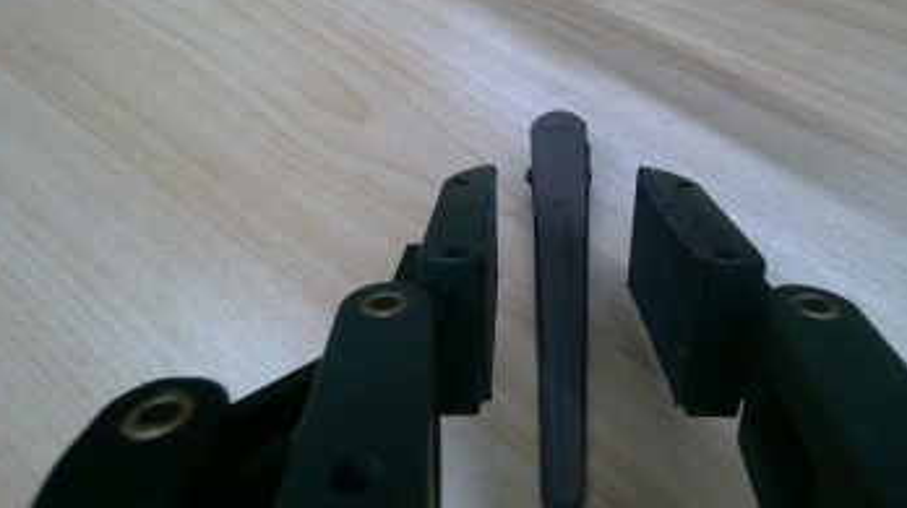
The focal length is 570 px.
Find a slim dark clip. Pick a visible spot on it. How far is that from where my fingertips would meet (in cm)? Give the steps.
Where the fingertips would meet: pixel (565, 228), depth ~ 11.2 cm
Slim dark clip: pixel (559, 274), depth ~ 11.7 cm
Forward = object depth - fingertip depth = 11.7 - 11.2 = 0.5 cm
Right of the fingertips ~ -0.1 cm
Down from the fingertips ~ 1.0 cm
Distance = sqrt(forward**2 + right**2 + down**2) = sqrt(0.5**2 + (-0.1)**2 + 1.0**2) = 1.1 cm
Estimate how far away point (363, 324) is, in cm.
6.5
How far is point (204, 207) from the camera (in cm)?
13.8
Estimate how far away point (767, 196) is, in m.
0.123
